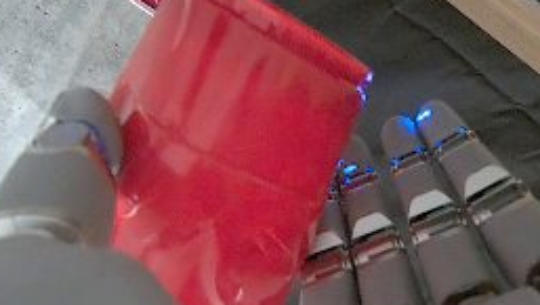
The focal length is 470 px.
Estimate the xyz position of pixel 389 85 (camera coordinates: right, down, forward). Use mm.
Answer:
(217, -107, 831)

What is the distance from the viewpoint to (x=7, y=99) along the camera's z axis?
1.085m

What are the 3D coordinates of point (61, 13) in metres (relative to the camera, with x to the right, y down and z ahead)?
(-0.408, -0.247, 1.044)

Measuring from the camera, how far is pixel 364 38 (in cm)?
87.9

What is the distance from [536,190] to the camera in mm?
650

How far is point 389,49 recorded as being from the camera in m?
0.843

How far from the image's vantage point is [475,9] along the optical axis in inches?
26.06

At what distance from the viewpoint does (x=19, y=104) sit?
1.104m

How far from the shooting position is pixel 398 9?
0.843 metres

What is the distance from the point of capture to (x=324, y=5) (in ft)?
3.127

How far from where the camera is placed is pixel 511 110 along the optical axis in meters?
0.690
